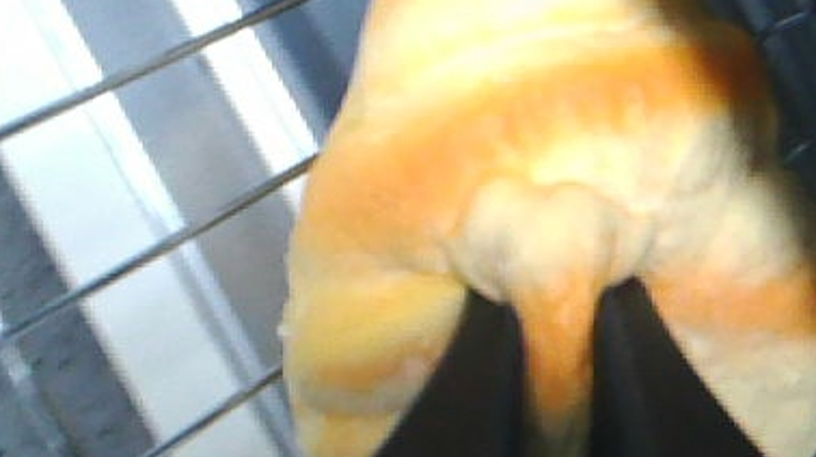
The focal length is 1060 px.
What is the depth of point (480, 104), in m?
0.124
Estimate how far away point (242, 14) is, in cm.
19.8
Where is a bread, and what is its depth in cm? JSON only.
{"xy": [551, 132], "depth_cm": 12.0}
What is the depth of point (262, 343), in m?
0.185
